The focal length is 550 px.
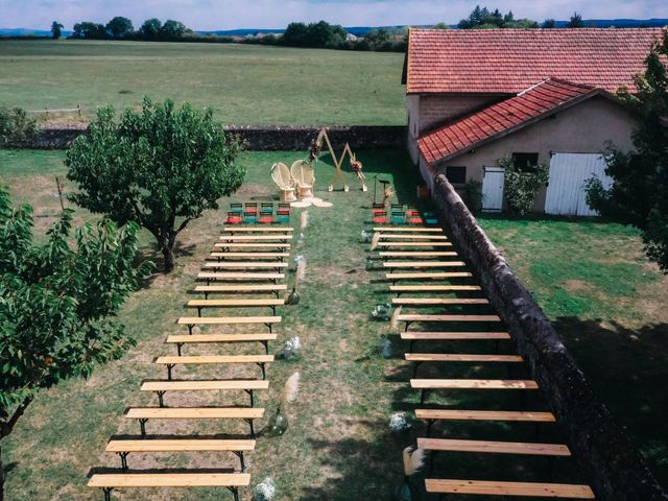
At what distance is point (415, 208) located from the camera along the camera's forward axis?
2406cm

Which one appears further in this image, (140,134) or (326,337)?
(140,134)

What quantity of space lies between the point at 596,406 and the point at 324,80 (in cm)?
6456

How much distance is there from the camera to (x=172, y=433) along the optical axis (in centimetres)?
1059

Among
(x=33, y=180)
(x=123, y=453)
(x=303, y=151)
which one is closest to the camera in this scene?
(x=123, y=453)

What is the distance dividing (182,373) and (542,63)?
2372 centimetres

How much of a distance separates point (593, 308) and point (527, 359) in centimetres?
420

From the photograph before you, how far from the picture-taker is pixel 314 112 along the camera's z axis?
4769cm

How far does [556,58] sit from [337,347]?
71.1 ft

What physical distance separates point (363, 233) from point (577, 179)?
9.33 m

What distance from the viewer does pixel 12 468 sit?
9703mm

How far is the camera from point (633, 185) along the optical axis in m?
11.2

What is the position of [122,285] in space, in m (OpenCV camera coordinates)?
(-3.09, 0.51, 8.05)

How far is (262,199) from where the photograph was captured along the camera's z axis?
2544 centimetres

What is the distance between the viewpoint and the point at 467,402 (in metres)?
11.4

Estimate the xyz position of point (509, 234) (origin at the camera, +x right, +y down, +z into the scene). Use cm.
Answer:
(659, -61, 2064)

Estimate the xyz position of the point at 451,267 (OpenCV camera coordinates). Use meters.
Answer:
(3.89, 0.57, 18.25)

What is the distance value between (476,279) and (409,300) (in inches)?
130

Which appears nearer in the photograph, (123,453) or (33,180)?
(123,453)

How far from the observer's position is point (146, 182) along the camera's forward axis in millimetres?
15688

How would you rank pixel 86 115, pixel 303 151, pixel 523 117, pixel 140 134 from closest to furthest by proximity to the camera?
pixel 140 134, pixel 523 117, pixel 303 151, pixel 86 115

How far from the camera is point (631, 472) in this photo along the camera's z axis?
302 inches

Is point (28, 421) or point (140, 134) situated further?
point (140, 134)
